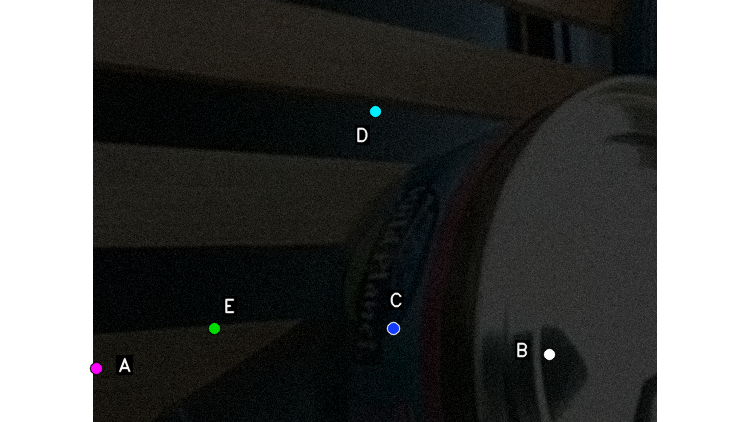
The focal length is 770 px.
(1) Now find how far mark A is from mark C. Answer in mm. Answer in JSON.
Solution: {"value_mm": 42}
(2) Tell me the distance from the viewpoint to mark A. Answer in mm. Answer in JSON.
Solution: {"value_mm": 114}
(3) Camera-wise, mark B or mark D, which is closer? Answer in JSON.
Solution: {"value": "mark B"}
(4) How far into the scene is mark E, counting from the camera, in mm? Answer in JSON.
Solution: {"value_mm": 123}
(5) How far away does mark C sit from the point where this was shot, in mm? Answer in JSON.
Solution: {"value_mm": 112}
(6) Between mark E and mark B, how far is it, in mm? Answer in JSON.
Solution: {"value_mm": 52}
